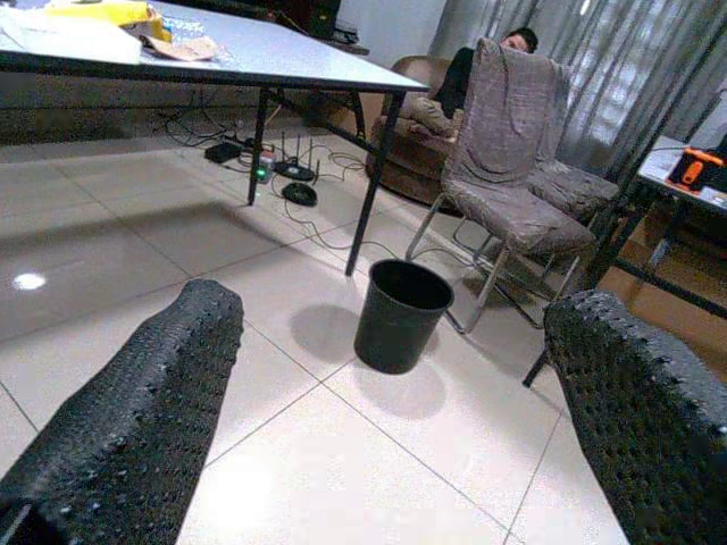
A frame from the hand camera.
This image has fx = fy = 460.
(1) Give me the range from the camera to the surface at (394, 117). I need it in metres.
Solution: 1.360 metres
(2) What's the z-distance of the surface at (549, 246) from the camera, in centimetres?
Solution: 139.1 centimetres
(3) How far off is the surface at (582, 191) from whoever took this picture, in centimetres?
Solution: 187.2 centimetres
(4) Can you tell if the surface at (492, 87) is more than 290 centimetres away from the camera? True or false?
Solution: False
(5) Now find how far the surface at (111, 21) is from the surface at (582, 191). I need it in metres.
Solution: 1.724 metres
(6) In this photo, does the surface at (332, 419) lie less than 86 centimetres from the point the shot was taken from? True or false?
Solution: False
